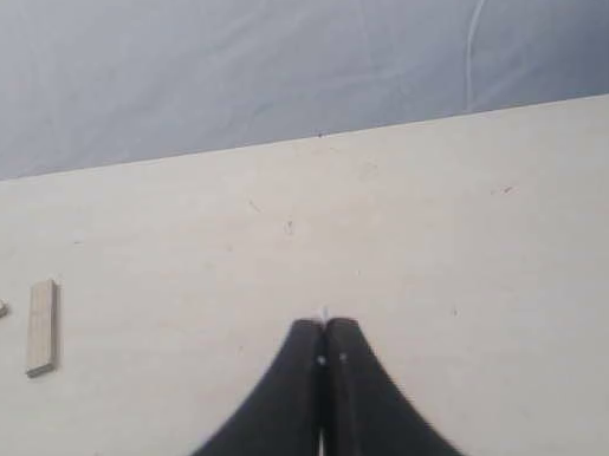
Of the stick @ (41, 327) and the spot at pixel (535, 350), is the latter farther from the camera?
nope

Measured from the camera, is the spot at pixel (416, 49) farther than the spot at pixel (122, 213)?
yep

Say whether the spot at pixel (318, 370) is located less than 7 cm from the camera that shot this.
nope

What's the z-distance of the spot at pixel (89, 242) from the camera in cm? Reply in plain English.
The distance between the lens and the spot at pixel (89, 242) is 57.9 cm.

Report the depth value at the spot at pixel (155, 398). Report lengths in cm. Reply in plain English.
The camera is separated from the spot at pixel (155, 398) by 39.1 cm.

